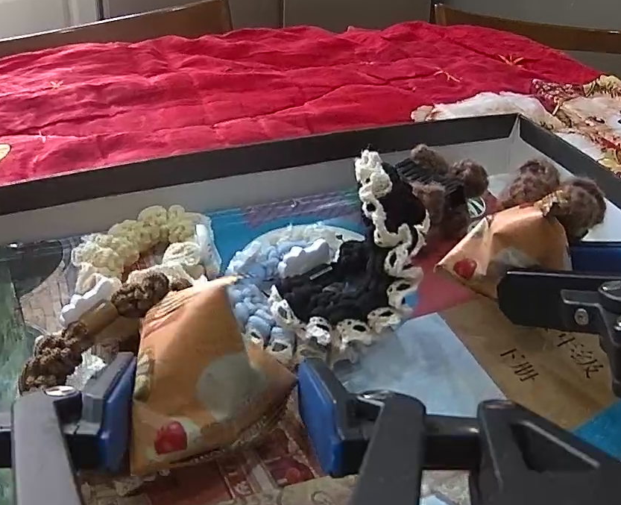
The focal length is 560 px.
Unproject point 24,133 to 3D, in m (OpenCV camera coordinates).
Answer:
(-0.200, -0.085, 0.349)

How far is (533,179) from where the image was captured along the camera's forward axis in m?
0.21

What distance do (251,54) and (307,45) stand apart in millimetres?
62

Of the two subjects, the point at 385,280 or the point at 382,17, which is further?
the point at 382,17

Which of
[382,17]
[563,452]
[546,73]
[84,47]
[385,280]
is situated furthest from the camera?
[382,17]

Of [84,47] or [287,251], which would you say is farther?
[84,47]

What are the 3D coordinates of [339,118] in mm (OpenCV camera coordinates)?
(21, -91, 374)

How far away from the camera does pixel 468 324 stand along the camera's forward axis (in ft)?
0.70

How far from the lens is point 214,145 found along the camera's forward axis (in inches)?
13.20

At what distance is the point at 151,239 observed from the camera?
0.710 feet

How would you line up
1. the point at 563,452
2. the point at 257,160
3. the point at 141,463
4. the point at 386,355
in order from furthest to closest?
the point at 257,160 → the point at 386,355 → the point at 141,463 → the point at 563,452

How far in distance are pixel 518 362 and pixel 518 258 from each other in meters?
0.04

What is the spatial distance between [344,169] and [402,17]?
1349 millimetres

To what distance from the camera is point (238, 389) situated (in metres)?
0.13

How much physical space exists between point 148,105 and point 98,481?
305 millimetres

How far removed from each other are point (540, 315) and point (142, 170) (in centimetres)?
17.5

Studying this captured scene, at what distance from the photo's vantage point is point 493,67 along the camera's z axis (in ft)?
1.68

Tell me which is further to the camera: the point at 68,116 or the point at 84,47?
the point at 84,47

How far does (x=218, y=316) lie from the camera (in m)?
0.13

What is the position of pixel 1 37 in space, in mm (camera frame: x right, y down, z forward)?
(-907, -651, 1388)

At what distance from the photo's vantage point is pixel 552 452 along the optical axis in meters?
0.09

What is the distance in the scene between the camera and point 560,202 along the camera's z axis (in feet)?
0.63

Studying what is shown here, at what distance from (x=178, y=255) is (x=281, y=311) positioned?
45mm
